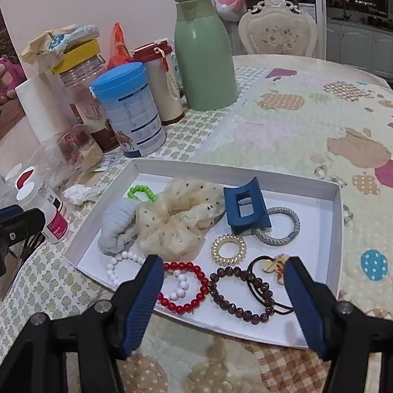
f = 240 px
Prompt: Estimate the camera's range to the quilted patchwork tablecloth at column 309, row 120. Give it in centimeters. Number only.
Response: 42.8

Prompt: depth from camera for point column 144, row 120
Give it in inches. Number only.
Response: 16.4

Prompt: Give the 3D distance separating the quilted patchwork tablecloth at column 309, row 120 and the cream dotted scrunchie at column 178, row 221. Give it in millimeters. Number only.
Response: 344

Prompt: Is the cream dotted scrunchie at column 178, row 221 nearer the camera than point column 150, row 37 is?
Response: yes

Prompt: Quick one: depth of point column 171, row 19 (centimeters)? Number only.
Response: 79.2

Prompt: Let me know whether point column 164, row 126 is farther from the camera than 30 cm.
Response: yes

